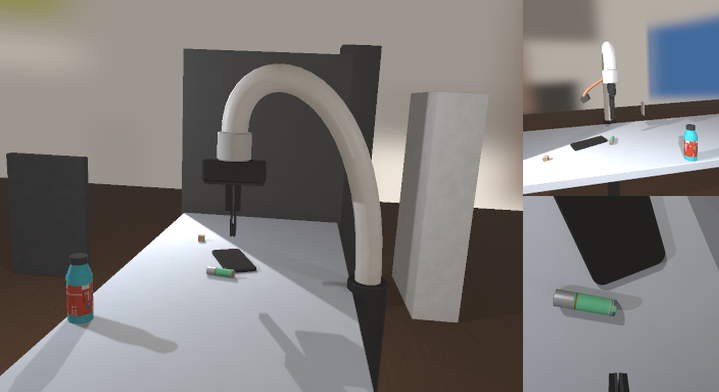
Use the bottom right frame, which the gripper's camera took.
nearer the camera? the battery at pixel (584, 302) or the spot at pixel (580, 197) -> the spot at pixel (580, 197)
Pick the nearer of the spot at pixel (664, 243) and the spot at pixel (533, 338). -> the spot at pixel (664, 243)
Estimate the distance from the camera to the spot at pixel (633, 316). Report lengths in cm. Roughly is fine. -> 23 cm
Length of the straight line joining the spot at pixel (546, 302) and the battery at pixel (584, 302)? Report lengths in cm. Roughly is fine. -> 5 cm
